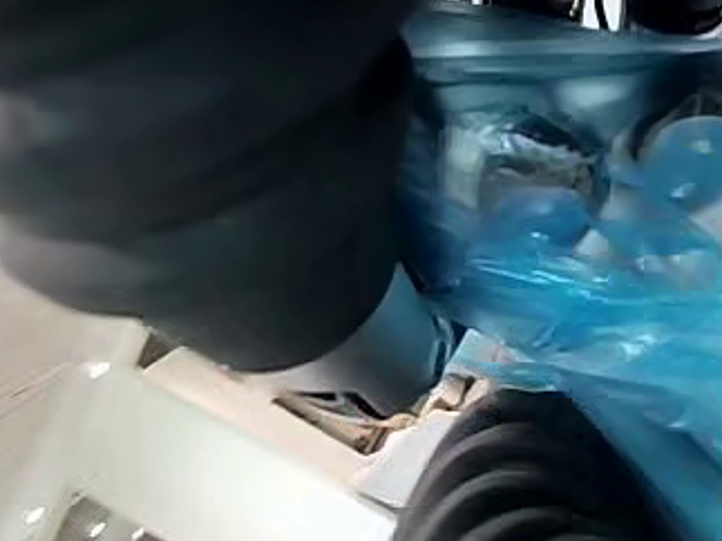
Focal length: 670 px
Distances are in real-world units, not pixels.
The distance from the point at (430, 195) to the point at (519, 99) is 20 mm.
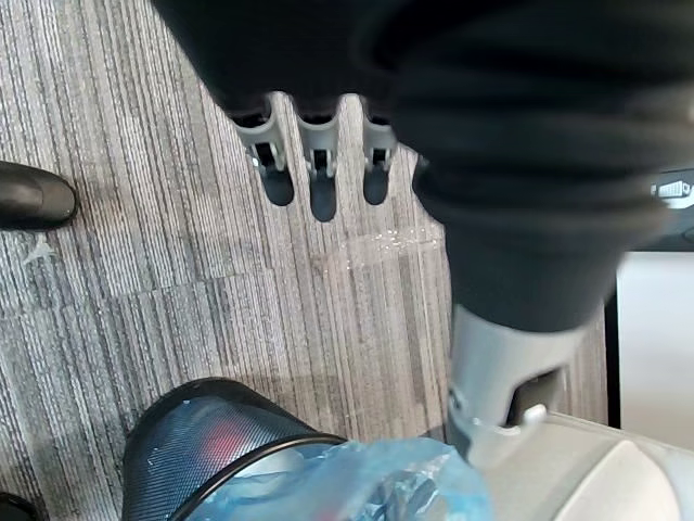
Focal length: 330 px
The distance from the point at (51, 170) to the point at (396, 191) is 474 mm.
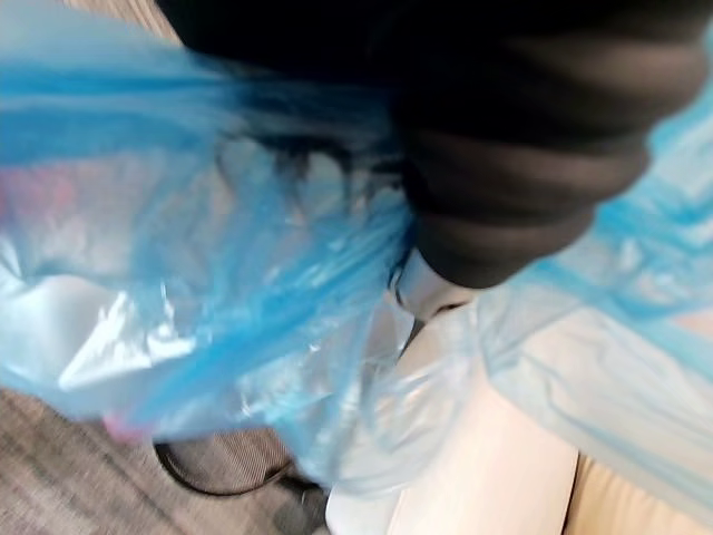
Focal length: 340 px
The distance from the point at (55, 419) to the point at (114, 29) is 545 mm.
